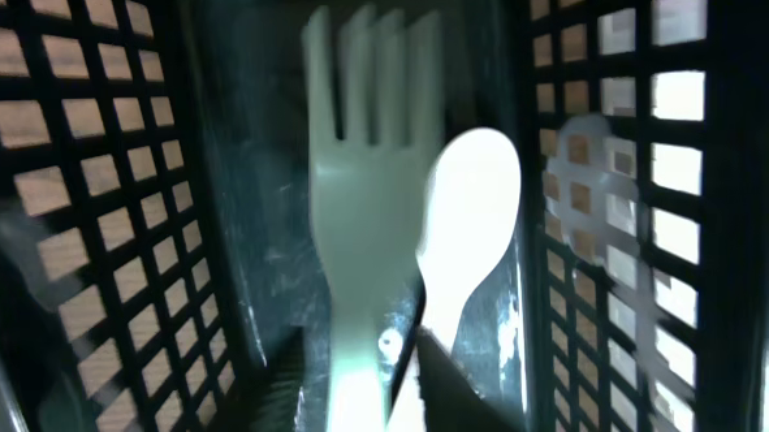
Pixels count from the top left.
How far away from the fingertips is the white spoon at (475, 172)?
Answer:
About 63 millimeters.
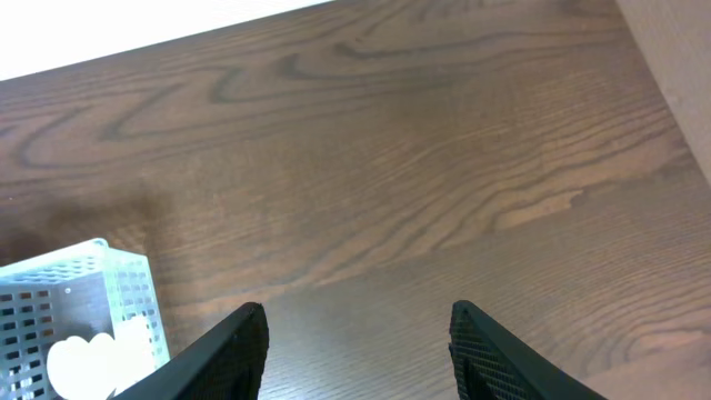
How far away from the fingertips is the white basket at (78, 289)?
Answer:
About 435 millimeters.
